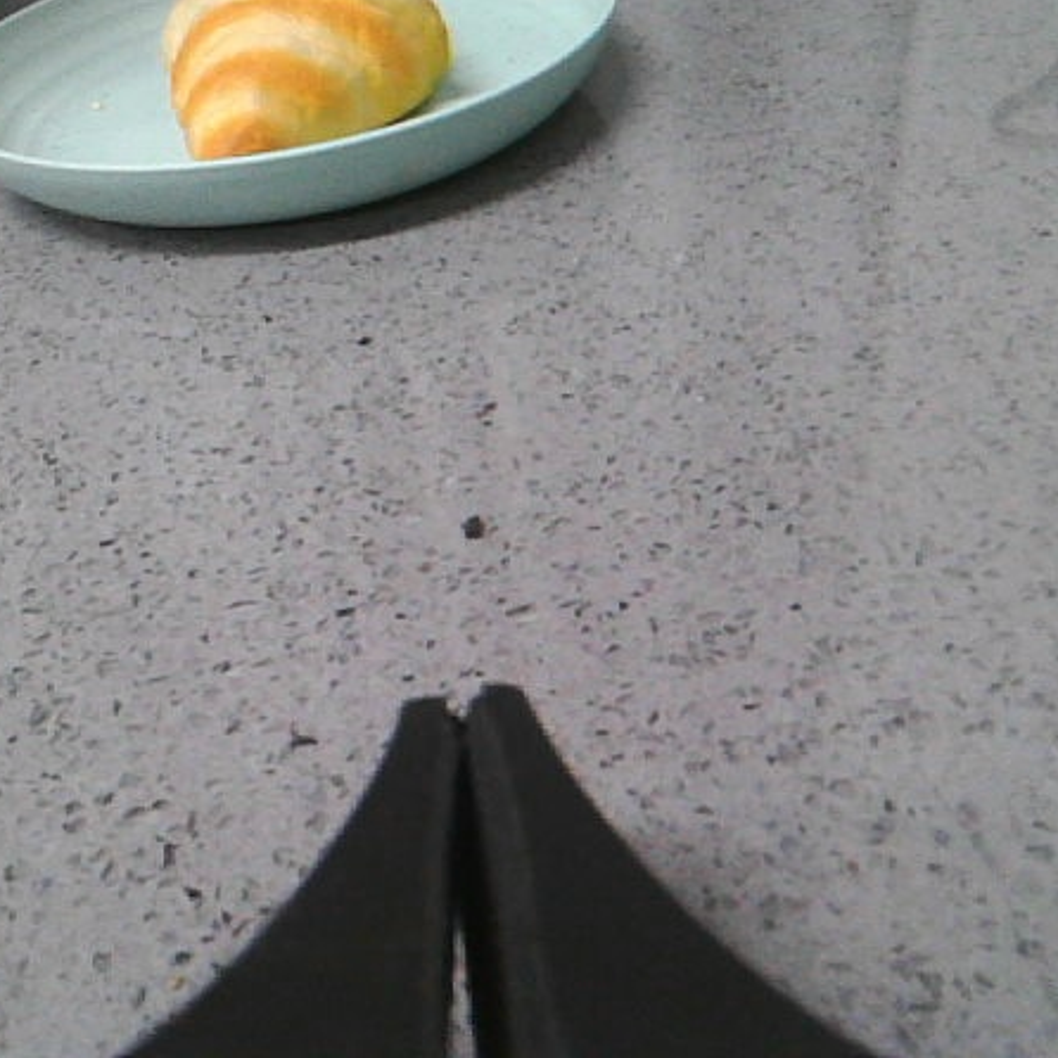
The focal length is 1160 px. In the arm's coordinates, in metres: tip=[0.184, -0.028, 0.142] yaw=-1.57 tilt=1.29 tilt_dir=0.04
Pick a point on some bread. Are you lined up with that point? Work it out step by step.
Bread: pixel (304, 39)
Spot straight below the gripper: (523, 972)
Offset right in the image ≈ -0.039 m
Offset up in the image ≈ 0.246 m
Image right, in the arm's axes = (cos(yaw), sin(yaw)) = (cos(-1.57), sin(-1.57)) = (0.001, -1.000)
Image up, in the arm's axes = (-sin(yaw), cos(yaw)) = (1.000, 0.001)
Move = offset right · image right + offset up · image up = -0.039 · (0.001, -1.000) + 0.246 · (1.000, 0.001) = (0.246, 0.039) m
Goal = tip + move = (0.184, -0.028) + (0.246, 0.039) = (0.430, 0.011) m
Distance to move = √(0.246² + 0.039²) = 0.249 m
Lined up (within 0.02 m)? 0.249 ≥ 0.02, so no
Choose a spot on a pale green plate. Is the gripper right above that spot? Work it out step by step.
Pale green plate: pixel (60, 122)
Spot straight below the gripper: (523, 972)
Offset right in the image ≈ -0.129 m
Offset up in the image ≈ 0.293 m
Image right, in the arm's axes = (cos(yaw), sin(yaw)) = (cos(-1.57), sin(-1.57)) = (0.001, -1.000)
Image up, in the arm's axes = (-sin(yaw), cos(yaw)) = (1.000, 0.001)
Move = offset right · image right + offset up · image up = -0.129 · (0.001, -1.000) + 0.293 · (1.000, 0.001) = (0.293, 0.129) m
Goal = tip + move = (0.184, -0.028) + (0.293, 0.129) = (0.477, 0.101) m
Distance to move = √(0.293² + 0.129²) = 0.320 m
Lined up (within 0.02 m)? 0.320 ≥ 0.02, so no
